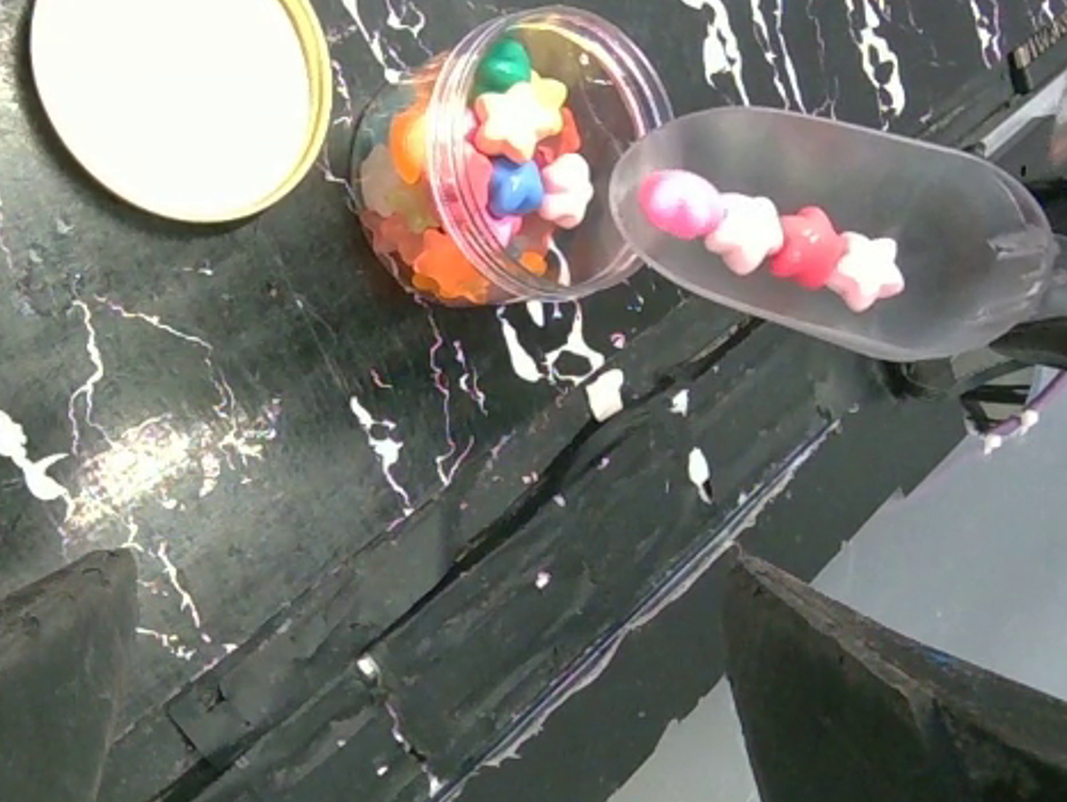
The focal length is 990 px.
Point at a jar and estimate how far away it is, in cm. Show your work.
Position in the image: (468, 257)
Endpoints: (510, 17), (510, 301)
Apparent size = 301 − 17 = 284 px
Real size ≈ 8.1 cm
Distance from the camera = focal length × real size / apparent size = 990 × 8.1 / 284 = 28.2 cm
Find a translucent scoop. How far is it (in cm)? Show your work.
Position in the image: (898, 189)
Endpoints: (612, 178), (1050, 288)
Apparent size = √((1050 − 612)² + (288 − 178)²) = 452 px
Real size ≈ 12.2 cm
Distance from the camera = focal length × real size / apparent size = 990 × 12.2 / 452 = 26.7 cm
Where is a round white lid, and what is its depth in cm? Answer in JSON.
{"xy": [177, 33], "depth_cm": 27.9}
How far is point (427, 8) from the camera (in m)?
0.326
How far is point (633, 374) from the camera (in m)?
0.394
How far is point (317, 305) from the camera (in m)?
0.311
